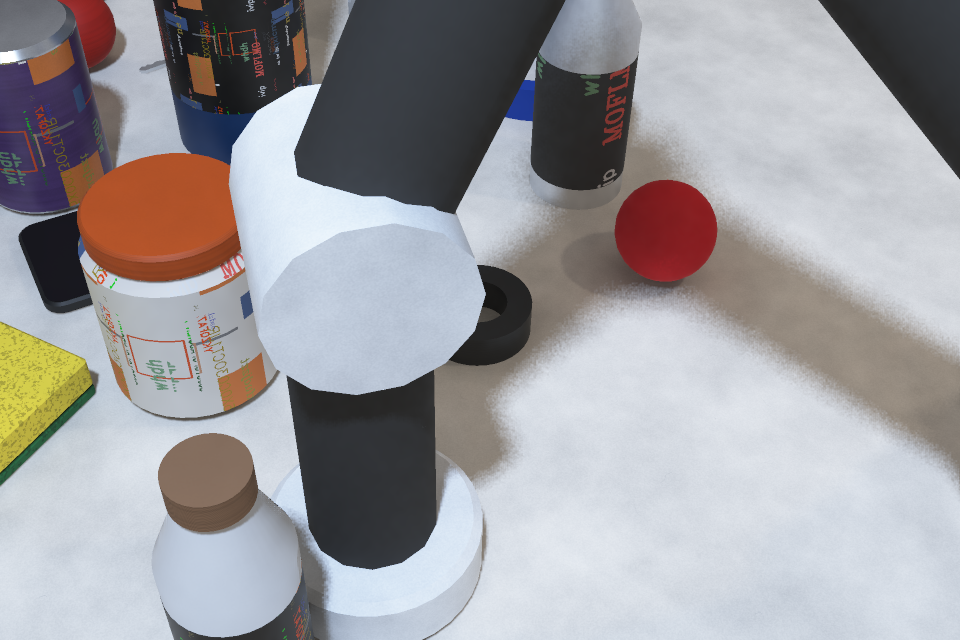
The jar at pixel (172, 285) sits 512 mm from the camera.
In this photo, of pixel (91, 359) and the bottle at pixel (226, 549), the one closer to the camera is the bottle at pixel (226, 549).
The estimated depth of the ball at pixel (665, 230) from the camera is 615 mm.
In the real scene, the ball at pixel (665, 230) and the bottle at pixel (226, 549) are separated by 326 mm, point to point.
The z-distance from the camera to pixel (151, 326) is 524 mm.
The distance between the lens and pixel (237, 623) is 387 mm.
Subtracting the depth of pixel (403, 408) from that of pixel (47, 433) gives 149 mm.
